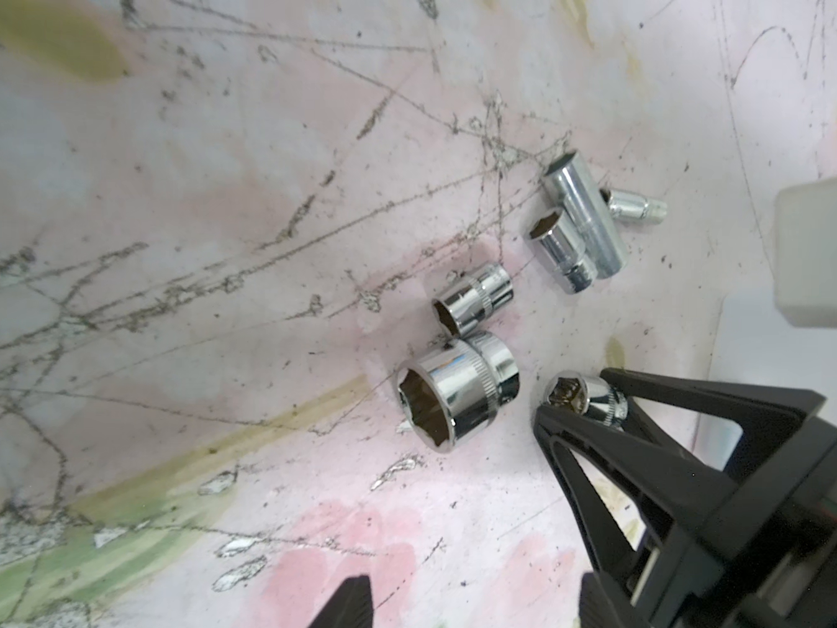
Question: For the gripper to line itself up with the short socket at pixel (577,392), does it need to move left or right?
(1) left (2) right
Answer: (2) right

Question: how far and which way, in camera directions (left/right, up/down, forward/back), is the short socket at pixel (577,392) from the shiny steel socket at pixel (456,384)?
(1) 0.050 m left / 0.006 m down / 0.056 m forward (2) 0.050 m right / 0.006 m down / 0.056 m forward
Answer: (2) 0.050 m right / 0.006 m down / 0.056 m forward

